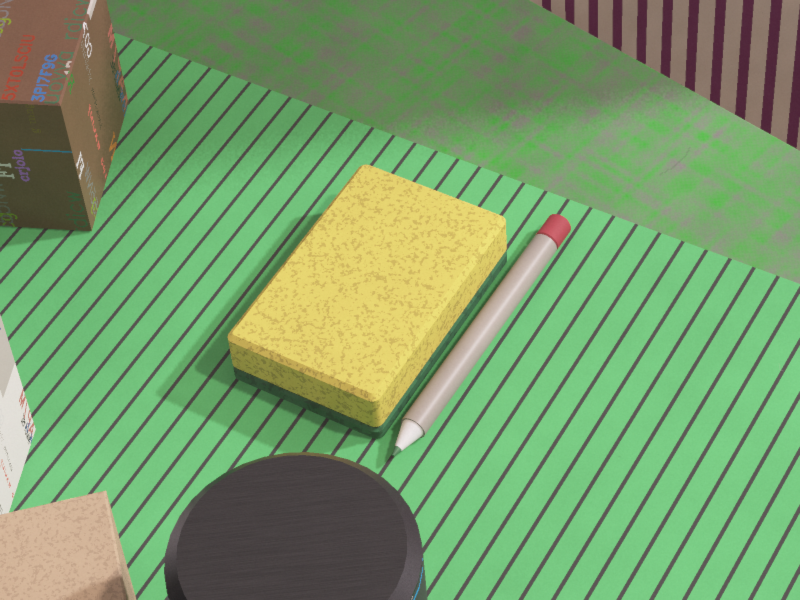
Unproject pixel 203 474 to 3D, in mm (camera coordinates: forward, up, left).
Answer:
(806, -61, 69)

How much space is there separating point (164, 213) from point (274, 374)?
10.5 cm

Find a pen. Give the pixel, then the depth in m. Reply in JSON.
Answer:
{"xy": [482, 331], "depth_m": 0.828}

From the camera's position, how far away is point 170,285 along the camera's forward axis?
86.4 centimetres

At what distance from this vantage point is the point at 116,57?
0.904m

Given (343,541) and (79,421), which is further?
(79,421)

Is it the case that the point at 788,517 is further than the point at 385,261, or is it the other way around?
the point at 385,261

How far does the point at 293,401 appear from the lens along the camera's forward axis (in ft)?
2.695

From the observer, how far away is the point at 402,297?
32.30 inches

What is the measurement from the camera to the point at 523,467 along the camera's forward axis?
800mm

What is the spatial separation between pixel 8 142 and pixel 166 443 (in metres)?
0.130

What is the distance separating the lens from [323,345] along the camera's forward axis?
80.8 centimetres

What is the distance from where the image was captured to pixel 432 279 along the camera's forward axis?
825 mm

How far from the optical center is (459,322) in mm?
838

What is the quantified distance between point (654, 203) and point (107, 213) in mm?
211

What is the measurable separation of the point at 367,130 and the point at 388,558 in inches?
11.71

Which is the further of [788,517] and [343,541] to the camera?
[788,517]

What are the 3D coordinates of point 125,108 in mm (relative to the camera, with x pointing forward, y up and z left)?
(922, 77, 110)
